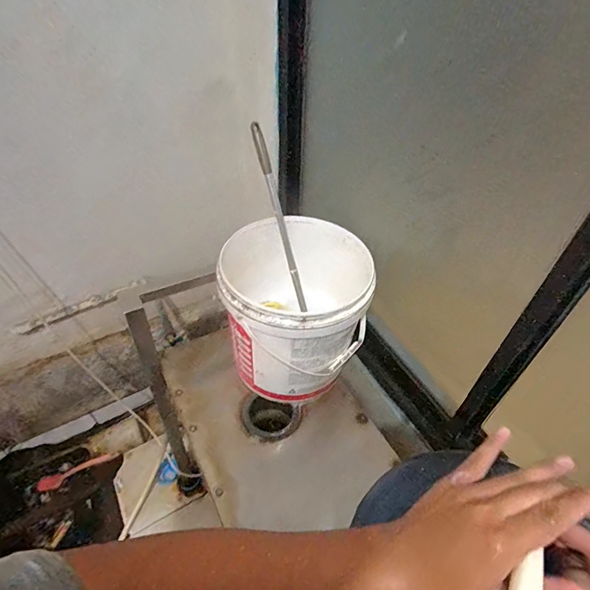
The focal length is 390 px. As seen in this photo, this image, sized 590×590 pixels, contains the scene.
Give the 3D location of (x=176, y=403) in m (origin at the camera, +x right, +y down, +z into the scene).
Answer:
(-0.262, 0.241, 0.869)

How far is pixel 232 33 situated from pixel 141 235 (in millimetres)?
627

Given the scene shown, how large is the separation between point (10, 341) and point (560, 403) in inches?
55.47

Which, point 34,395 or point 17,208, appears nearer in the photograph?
point 17,208

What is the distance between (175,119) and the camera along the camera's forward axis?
111.3 cm

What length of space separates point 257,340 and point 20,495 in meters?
1.324

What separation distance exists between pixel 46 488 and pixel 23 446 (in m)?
0.207

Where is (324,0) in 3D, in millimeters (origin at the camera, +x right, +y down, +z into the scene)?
(57, -567, 755)

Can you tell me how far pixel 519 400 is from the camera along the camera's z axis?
2.621 ft

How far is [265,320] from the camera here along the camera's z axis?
0.682 metres

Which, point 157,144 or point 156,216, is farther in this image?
point 156,216

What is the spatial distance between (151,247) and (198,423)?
0.639m

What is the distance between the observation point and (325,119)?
882 mm

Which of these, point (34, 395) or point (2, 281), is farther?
point (34, 395)

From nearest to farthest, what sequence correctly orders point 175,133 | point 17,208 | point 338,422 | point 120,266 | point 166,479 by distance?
1. point 338,422
2. point 17,208
3. point 175,133
4. point 120,266
5. point 166,479

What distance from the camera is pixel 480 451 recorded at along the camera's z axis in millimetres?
355

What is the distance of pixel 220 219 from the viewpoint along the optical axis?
133.6cm

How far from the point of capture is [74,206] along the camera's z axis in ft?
3.479

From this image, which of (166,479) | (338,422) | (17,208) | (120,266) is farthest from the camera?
(166,479)

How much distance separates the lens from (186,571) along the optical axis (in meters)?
0.318

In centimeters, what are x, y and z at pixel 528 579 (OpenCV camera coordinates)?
(16.2, 19.7, 27.2)

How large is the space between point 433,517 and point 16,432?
1482 mm

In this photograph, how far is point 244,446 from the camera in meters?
0.812
